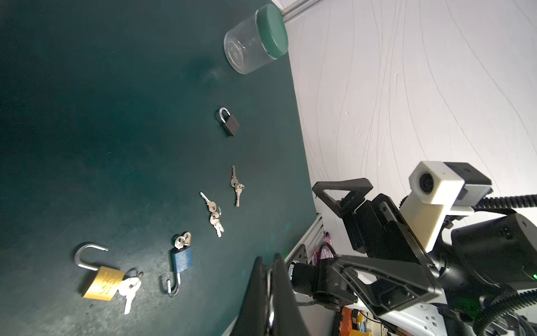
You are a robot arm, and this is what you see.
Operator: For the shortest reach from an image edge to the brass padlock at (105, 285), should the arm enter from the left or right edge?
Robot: left
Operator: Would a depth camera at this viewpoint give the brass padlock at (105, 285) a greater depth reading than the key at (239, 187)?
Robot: no
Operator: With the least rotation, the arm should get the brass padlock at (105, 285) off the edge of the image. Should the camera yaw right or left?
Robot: right
